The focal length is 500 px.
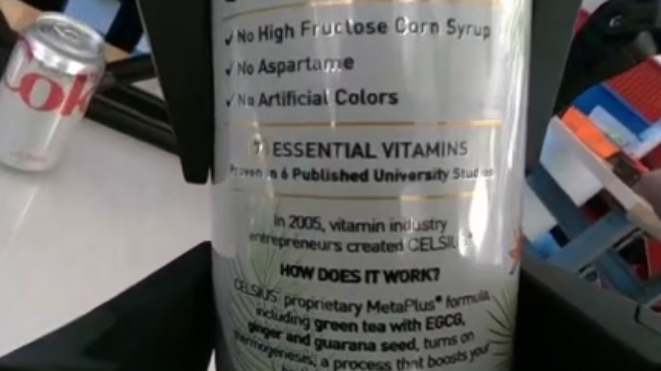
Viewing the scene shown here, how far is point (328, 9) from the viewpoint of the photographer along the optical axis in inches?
2.55

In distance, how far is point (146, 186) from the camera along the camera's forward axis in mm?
481

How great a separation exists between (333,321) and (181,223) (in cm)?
43.3

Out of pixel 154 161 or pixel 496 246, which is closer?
pixel 496 246

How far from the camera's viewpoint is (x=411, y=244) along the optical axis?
0.07 m

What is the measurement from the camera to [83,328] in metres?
0.06

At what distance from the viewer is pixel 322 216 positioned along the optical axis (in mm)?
68

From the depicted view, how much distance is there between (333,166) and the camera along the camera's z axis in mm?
67

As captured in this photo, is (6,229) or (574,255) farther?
(574,255)

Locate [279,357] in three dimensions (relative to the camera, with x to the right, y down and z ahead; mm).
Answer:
(-8, 25, 73)

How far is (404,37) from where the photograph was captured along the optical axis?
65 millimetres

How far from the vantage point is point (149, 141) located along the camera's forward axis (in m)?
0.53

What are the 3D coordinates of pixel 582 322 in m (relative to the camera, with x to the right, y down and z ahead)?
(0.035, 0.019, 0.072)

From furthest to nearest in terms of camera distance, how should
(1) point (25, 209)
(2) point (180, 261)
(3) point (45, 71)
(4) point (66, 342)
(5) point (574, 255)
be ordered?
(5) point (574, 255), (1) point (25, 209), (3) point (45, 71), (2) point (180, 261), (4) point (66, 342)

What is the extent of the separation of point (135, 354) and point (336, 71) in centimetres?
4.5

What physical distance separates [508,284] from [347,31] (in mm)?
45

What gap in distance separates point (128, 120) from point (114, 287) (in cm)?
20.7

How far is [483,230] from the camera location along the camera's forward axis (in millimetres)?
73

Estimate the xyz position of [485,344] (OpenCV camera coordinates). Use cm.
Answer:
(2.3, 2.3, 7.6)

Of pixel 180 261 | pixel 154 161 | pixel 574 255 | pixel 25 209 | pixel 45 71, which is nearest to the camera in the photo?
pixel 180 261

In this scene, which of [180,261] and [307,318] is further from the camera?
[180,261]

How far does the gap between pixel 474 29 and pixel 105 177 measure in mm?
447
